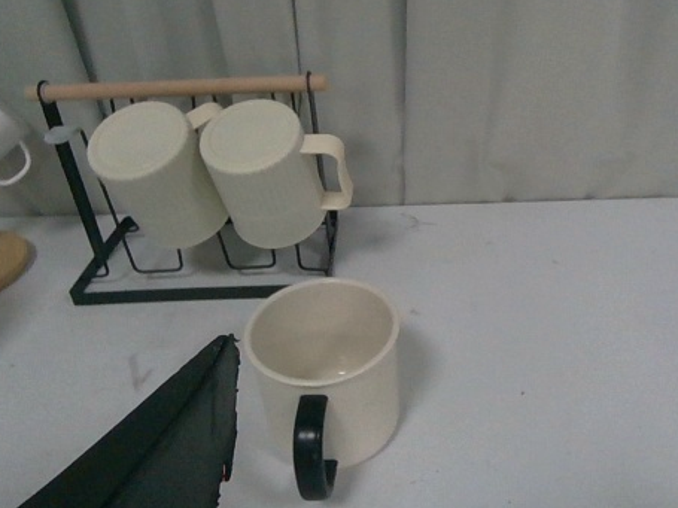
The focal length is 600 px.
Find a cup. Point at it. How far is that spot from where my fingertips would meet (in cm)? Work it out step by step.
Where the fingertips would meet: at (453, 338), depth: about 10.0 cm
Cup: at (319, 343), depth: about 42.6 cm
Forward = object depth - fingertip depth = 42.6 - 10.0 = 32.6 cm
Right of the fingertips: about -7.1 cm
Down from the fingertips: about 7.7 cm
Straight-line distance = sqrt(forward^2 + right^2 + down^2) = sqrt(32.6^2 + (-7.1)^2 + 7.7^2) = 34.2 cm
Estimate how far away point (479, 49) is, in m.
0.55
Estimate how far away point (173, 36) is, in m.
0.53
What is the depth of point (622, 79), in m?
0.57
